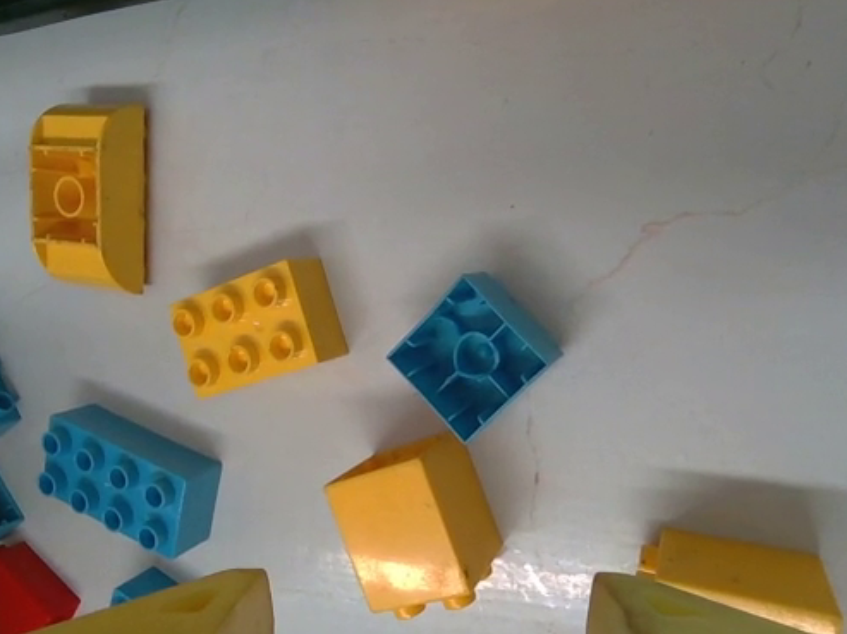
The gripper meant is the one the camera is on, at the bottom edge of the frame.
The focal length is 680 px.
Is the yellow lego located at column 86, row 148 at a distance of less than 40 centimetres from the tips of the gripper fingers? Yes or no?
Yes
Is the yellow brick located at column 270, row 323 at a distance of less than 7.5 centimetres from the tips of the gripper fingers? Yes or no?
No
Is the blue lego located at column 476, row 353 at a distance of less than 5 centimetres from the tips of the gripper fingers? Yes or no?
No
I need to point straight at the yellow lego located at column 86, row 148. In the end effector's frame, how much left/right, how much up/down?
10.9 centimetres left, 3.7 centimetres up
